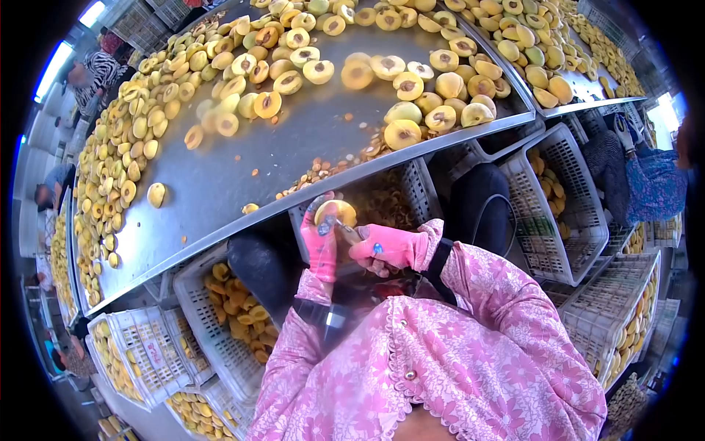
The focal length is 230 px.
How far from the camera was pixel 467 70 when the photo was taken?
0.410 m

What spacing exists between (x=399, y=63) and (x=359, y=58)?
0.304 ft

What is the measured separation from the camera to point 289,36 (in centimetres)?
44.1

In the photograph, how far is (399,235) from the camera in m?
0.336

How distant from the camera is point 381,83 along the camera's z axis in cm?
44.6

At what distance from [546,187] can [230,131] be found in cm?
113.2

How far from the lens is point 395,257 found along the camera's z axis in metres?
0.328

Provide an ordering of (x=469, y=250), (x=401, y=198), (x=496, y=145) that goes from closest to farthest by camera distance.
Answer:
(x=469, y=250) < (x=401, y=198) < (x=496, y=145)

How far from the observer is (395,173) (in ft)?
2.531

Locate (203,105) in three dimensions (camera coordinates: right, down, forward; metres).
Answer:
(-0.450, -0.342, 0.482)

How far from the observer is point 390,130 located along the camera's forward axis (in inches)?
14.90

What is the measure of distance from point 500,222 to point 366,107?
1.206ft

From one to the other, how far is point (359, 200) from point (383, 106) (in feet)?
1.161

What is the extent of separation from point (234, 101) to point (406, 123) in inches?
16.19

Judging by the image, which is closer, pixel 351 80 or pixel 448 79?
pixel 448 79

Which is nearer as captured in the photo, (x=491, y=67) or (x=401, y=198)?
(x=491, y=67)

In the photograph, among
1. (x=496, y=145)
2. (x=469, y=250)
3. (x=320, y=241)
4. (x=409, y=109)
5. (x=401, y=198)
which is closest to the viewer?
(x=469, y=250)

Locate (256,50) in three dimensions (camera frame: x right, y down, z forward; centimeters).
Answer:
(-29.7, -50.5, 47.2)

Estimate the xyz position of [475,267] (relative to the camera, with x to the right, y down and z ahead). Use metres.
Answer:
(0.169, 0.065, 0.288)

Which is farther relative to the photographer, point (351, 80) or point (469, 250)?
point (351, 80)

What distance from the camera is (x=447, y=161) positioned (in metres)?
0.762

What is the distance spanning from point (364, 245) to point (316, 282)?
0.099 meters

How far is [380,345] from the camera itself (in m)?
0.225
